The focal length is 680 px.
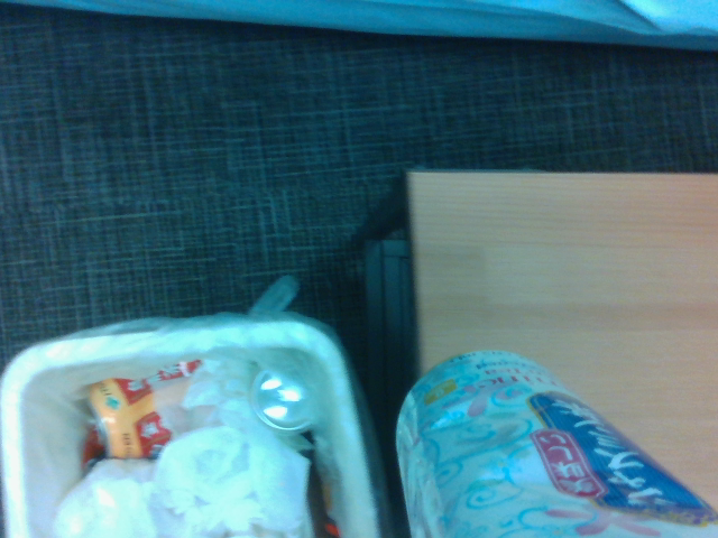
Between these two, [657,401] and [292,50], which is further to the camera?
[292,50]

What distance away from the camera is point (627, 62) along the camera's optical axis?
2.395 feet

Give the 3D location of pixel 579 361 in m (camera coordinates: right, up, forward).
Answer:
(0.114, -0.052, 0.356)

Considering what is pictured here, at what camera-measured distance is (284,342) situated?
1.312 feet

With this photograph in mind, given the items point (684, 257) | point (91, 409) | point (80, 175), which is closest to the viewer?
point (684, 257)

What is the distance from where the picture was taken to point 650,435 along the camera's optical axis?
36.0cm

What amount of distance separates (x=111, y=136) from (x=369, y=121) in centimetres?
26.0

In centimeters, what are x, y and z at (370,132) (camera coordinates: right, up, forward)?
(1.1, 13.4, 70.7)

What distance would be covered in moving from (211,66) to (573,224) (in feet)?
1.500

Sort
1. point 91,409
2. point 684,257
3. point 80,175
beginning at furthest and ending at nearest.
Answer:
point 80,175 > point 91,409 > point 684,257

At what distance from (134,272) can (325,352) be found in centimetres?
35.4

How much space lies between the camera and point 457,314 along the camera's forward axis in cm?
36.3

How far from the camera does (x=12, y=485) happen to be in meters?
0.376

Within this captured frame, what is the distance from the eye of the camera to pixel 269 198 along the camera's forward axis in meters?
0.699

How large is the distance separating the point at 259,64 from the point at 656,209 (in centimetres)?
45.7

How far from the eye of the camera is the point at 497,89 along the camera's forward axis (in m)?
0.718

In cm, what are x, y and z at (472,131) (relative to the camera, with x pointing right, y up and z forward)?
(11.8, 13.7, 71.7)

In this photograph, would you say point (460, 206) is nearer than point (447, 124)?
Yes

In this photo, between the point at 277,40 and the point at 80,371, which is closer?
the point at 80,371

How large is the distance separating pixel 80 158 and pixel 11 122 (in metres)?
0.075

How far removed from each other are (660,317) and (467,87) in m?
0.418

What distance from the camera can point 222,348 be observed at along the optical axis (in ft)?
1.302

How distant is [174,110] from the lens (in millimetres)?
689
